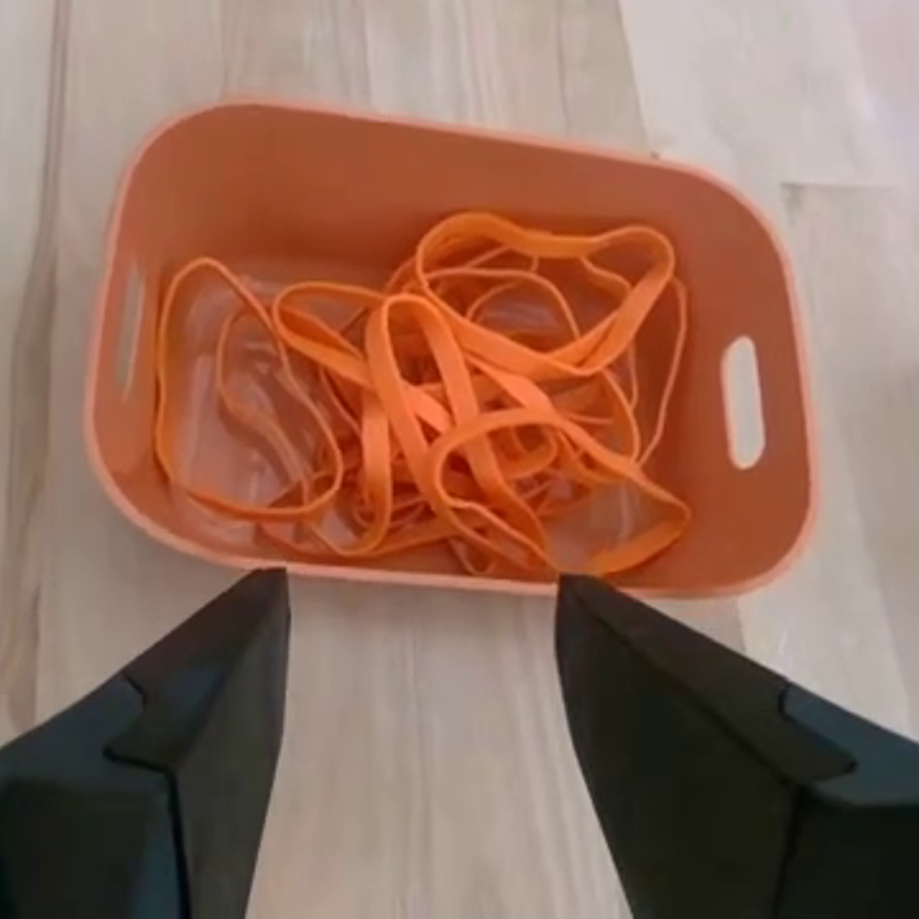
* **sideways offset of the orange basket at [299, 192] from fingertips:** left by 0.023 meters
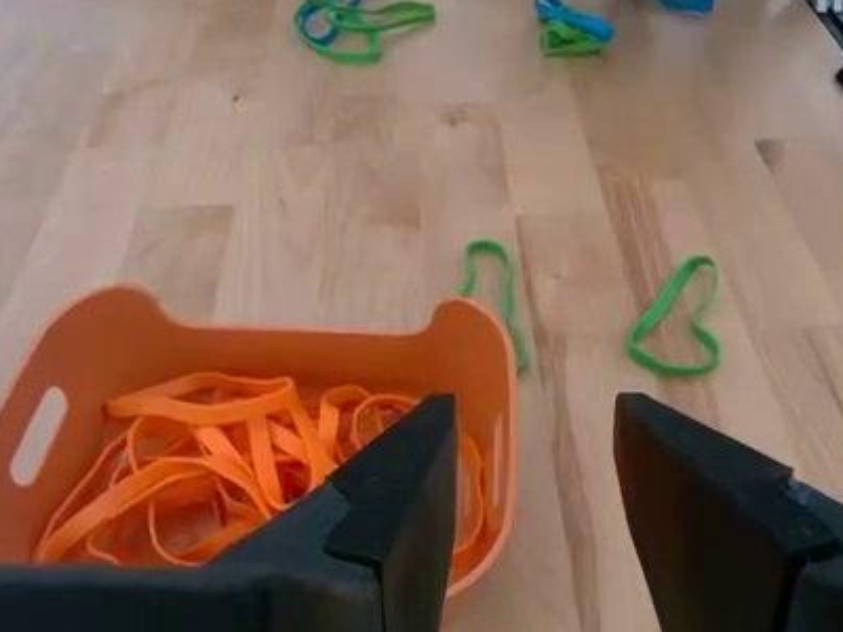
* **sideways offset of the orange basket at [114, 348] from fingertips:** left by 0.138 meters
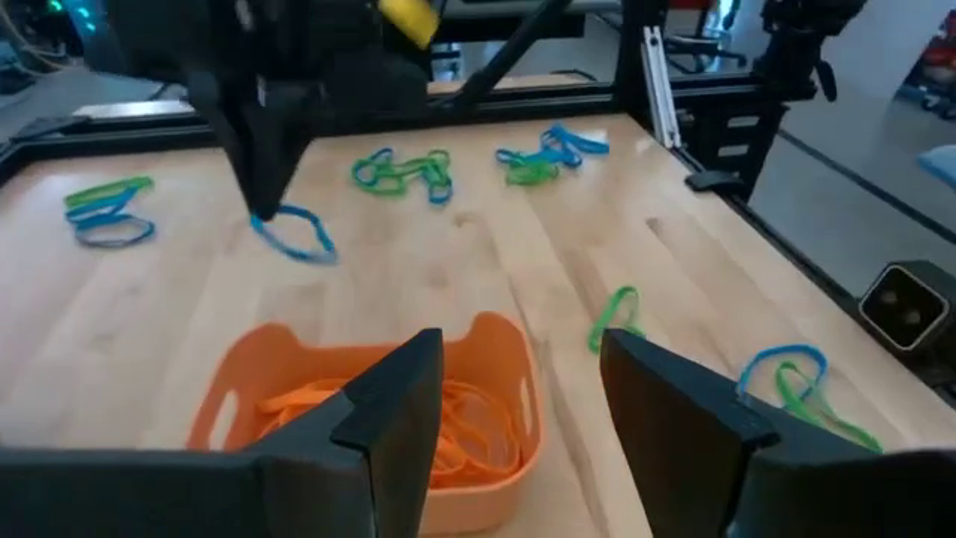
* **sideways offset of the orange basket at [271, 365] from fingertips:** left by 0.127 meters
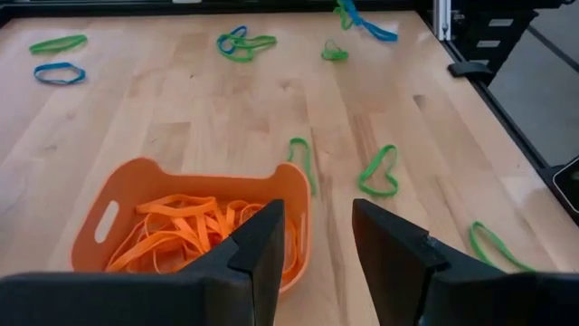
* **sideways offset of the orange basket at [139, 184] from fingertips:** left by 0.137 meters
